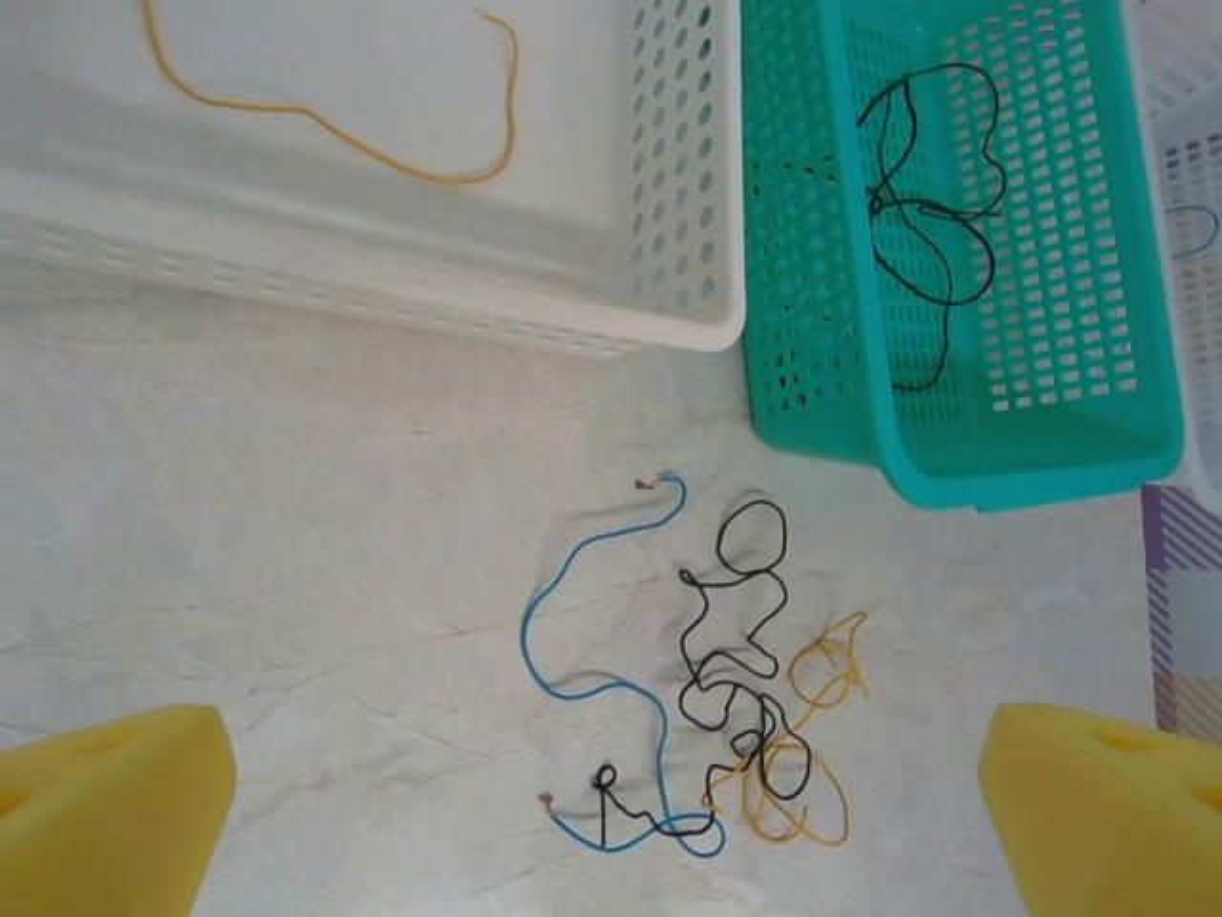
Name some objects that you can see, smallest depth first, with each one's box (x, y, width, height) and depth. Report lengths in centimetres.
1. yellow cable: [141, 0, 378, 187]; 25.9 cm
2. white plastic basket: [0, 0, 745, 357]; 34.8 cm
3. black cable: [592, 499, 221, 347]; 36.2 cm
4. teal plastic basket: [743, 0, 441, 510]; 44.8 cm
5. white plastic basket: [1138, 0, 84, 512]; 53.3 cm

